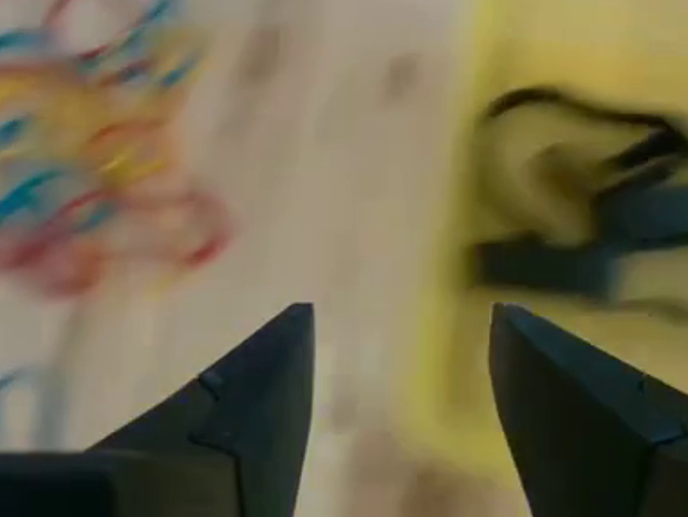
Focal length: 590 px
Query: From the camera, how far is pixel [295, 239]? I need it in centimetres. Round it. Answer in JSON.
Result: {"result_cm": 25}
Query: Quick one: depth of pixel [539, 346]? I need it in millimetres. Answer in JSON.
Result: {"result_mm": 86}
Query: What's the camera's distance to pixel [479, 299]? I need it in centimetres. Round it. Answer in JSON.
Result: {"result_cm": 24}
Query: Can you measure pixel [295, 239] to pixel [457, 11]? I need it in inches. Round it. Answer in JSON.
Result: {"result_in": 5}
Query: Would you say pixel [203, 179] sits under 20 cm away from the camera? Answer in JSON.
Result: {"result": false}
